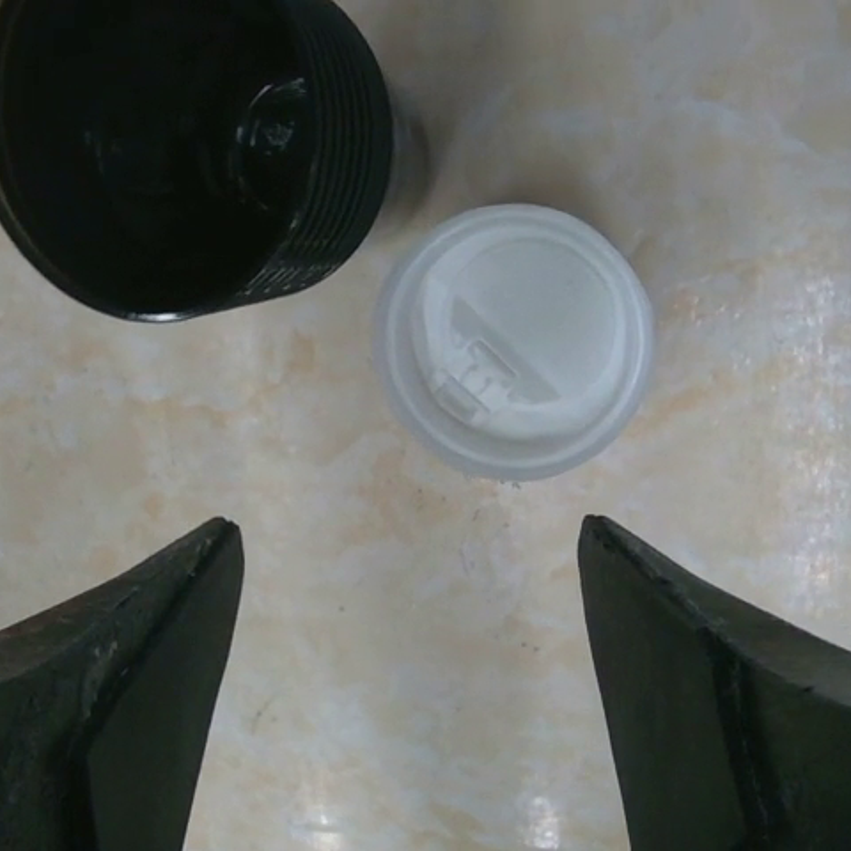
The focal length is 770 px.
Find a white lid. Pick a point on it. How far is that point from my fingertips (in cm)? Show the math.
Where the fingertips would meet: pixel (408, 536), depth ~ 14.9 cm
White lid: pixel (511, 343), depth ~ 26.4 cm
Ahead = object depth - fingertip depth = 26.4 - 14.9 = 11.5 cm
Right of the fingertips ~ 3.2 cm
Down from the fingertips ~ -5.1 cm
Distance = sqrt(ahead**2 + right**2 + down**2) = sqrt(11.5**2 + 3.2**2 + (-5.1)**2) = 13.0 cm
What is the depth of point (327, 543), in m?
0.352
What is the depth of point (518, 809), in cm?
36.3
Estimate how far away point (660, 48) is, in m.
0.266
